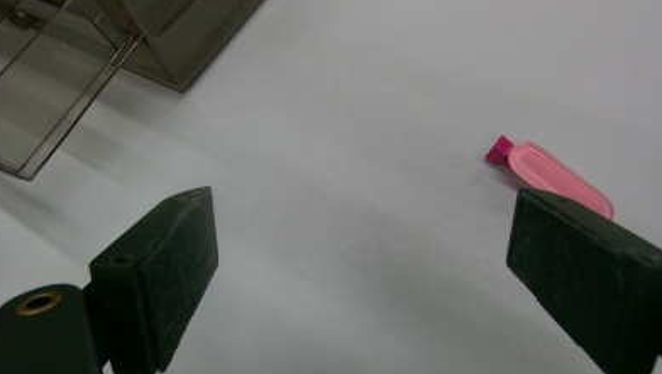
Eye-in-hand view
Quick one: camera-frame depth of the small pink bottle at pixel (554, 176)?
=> Approximately 15.1 centimetres.
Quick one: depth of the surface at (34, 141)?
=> Approximately 14.2 centimetres.
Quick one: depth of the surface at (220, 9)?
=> Approximately 19.0 centimetres.
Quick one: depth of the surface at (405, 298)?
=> Approximately 14.1 centimetres.
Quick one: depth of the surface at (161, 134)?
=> Approximately 18.5 centimetres.
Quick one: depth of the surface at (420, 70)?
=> Approximately 18.8 centimetres.
